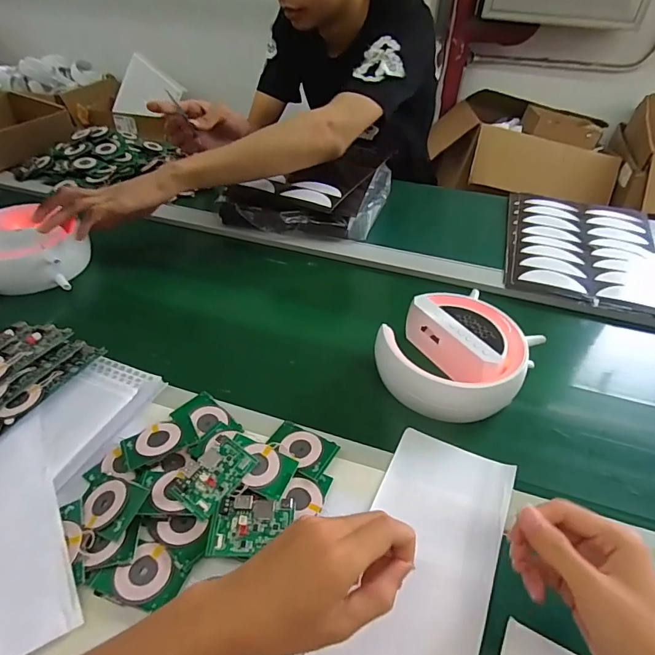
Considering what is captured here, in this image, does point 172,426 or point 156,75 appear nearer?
point 172,426

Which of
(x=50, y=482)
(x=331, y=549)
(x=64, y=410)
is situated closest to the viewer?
(x=331, y=549)

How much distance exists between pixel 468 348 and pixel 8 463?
0.417 metres

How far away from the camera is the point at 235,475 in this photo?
36.1cm

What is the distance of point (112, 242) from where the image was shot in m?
0.654

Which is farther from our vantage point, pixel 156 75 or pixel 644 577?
pixel 156 75

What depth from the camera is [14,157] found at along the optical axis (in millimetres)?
781

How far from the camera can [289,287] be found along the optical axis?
3.072 ft

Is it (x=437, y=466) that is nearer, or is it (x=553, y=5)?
(x=437, y=466)

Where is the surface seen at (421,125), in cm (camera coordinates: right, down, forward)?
(21.6, -46.1, 101.1)

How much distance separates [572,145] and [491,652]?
1498mm

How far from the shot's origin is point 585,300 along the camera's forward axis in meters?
0.579

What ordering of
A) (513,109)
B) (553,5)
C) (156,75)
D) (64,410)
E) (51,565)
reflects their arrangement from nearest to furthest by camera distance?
(51,565) → (64,410) → (553,5) → (513,109) → (156,75)

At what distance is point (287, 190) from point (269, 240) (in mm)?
85

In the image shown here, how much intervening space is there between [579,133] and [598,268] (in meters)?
0.973

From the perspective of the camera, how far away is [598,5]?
1329mm

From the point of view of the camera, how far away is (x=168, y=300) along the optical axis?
0.771 m

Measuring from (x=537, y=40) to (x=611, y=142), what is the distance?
460mm

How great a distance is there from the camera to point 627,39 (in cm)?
150.4

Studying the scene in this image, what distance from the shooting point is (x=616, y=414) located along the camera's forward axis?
2.275 feet

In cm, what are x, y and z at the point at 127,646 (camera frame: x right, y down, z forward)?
(-10.9, 17.3, 24.0)

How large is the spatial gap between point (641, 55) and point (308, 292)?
5.032ft

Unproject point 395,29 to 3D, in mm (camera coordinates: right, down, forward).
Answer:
(121, -533, 790)
